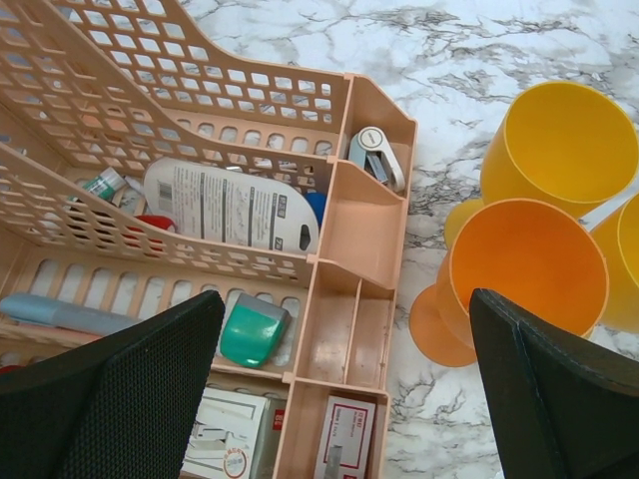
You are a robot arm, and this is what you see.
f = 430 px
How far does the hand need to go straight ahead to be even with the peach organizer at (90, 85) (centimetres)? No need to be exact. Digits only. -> 18
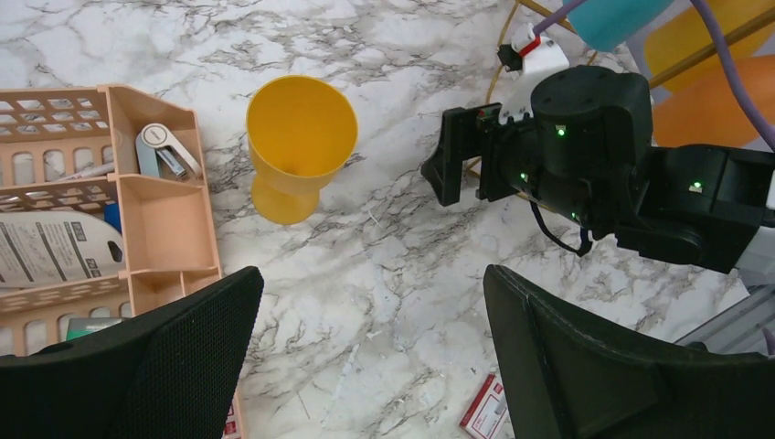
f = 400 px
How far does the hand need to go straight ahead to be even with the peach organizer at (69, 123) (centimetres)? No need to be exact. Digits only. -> 23
